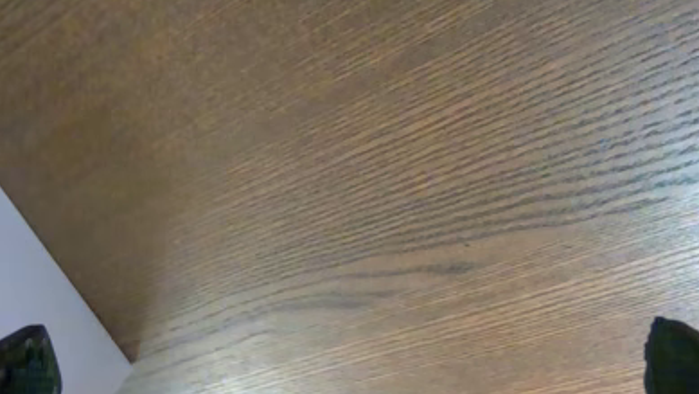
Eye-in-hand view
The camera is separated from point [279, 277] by 27.1 centimeters.
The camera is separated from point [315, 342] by 28.5 centimeters.
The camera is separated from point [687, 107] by 19.7 centimeters.
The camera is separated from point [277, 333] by 28.8 centimeters.
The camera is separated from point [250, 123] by 23.5 centimeters.
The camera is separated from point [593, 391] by 26.3 centimeters.
